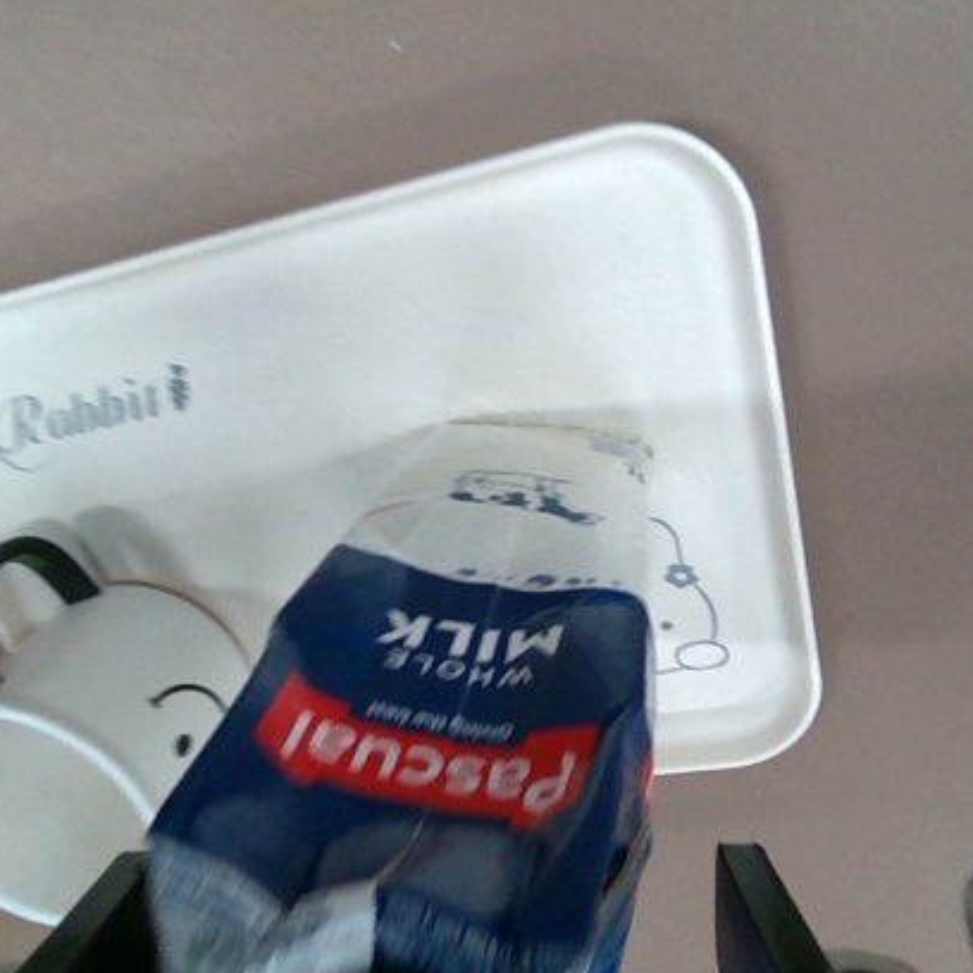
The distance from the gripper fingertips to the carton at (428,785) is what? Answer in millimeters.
37 mm
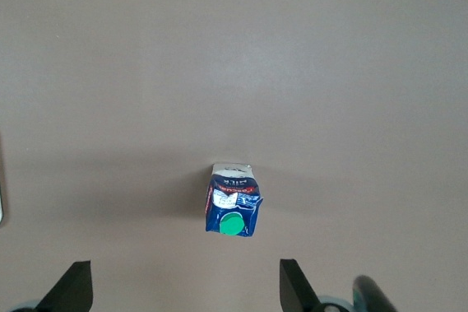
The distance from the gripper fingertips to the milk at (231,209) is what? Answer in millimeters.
269 mm
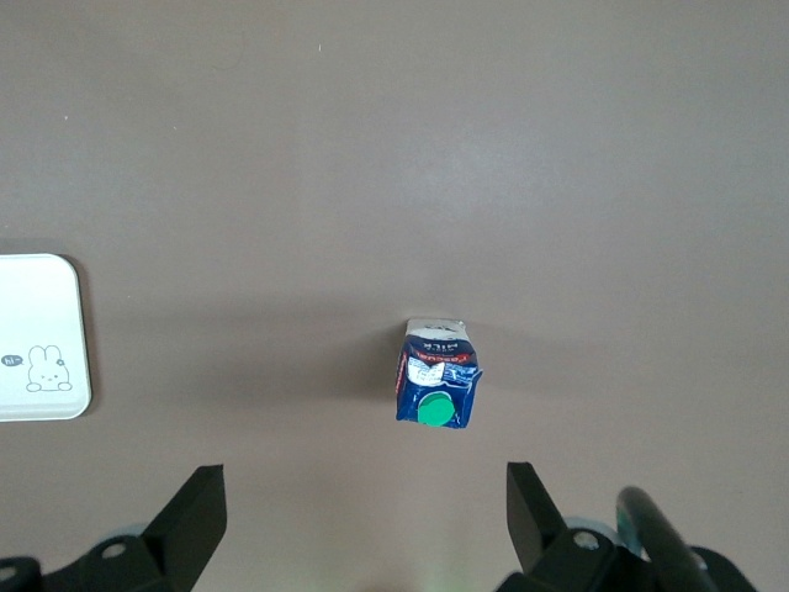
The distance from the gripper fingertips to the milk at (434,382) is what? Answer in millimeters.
268 mm
